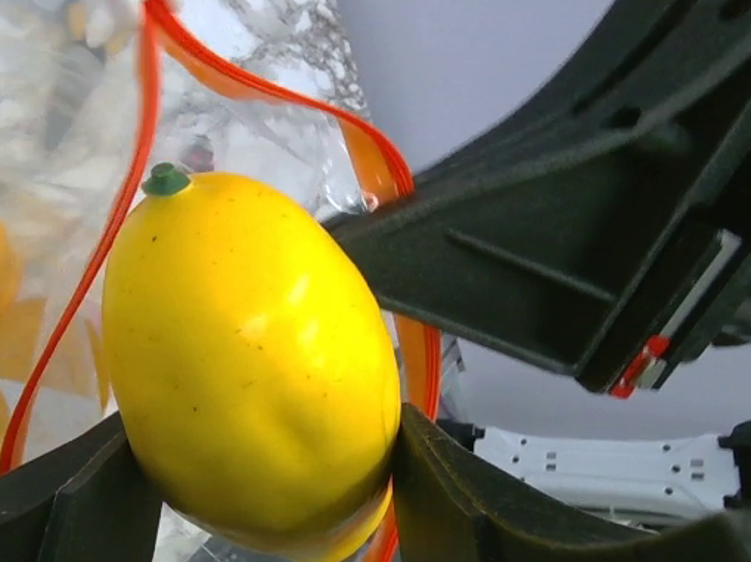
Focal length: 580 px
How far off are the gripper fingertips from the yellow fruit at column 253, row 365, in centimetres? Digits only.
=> 6.0
